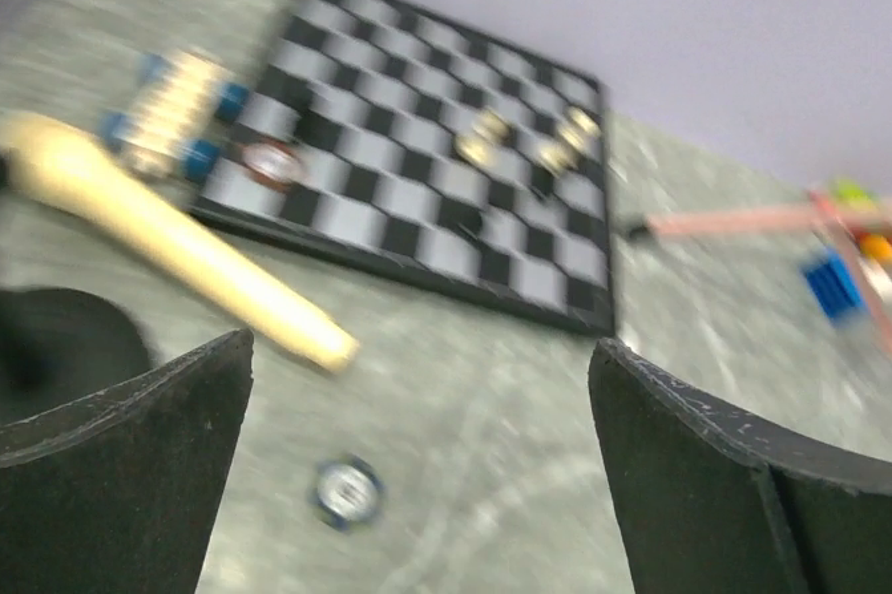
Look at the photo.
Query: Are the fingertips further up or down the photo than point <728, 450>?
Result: Up
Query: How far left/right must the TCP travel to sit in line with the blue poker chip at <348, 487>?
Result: Left by 48 millimeters
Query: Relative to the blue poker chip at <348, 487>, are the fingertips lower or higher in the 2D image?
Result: Higher
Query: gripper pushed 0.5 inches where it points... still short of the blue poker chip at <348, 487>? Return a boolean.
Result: True
